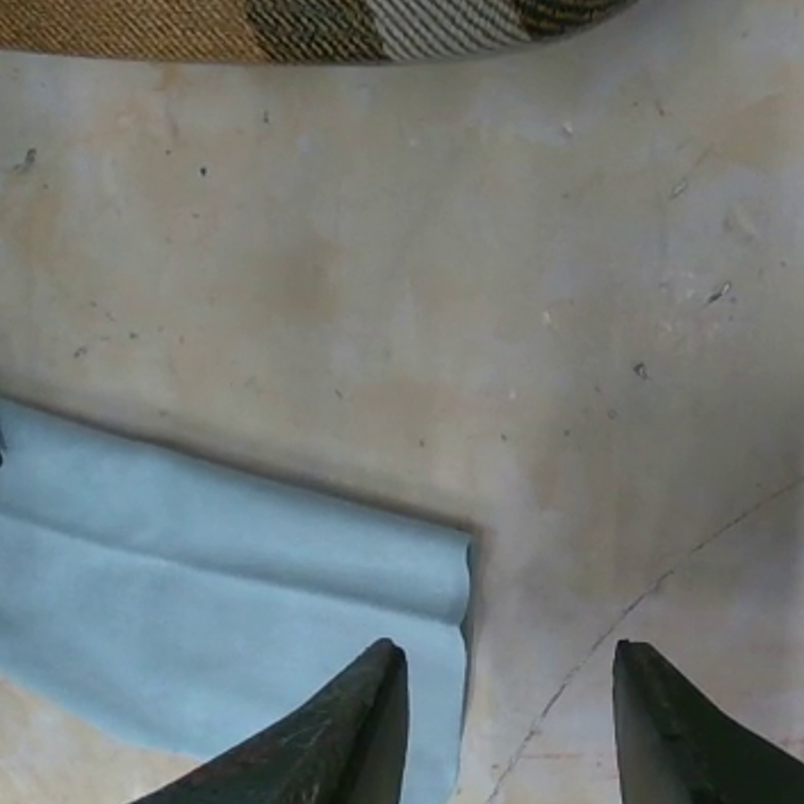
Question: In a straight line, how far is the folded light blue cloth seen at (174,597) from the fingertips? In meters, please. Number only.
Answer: 0.087

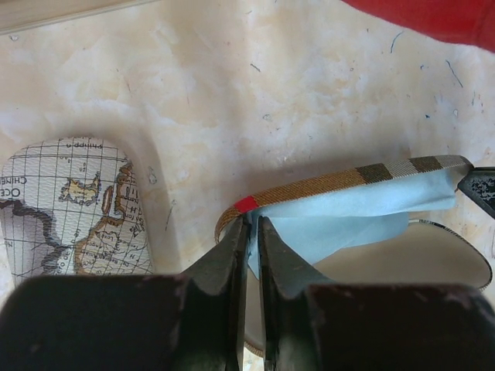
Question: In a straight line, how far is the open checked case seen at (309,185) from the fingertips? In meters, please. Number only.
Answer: 0.035

